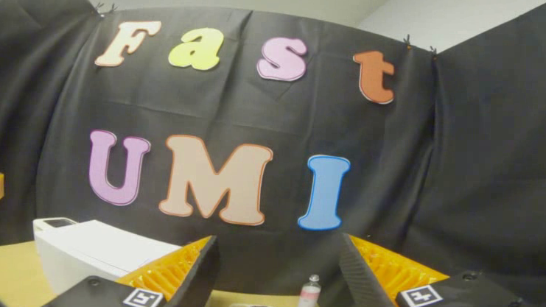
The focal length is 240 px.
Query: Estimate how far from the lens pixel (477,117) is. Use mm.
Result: Roughly 550 mm.
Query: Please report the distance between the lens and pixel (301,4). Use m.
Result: About 1.683 m.
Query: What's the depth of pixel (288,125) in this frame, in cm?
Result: It's 79.4 cm away.
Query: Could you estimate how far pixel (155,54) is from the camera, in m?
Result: Depth: 0.788 m.
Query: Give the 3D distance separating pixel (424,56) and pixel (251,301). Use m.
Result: Looks like 1.311 m.
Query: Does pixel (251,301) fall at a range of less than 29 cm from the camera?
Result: No
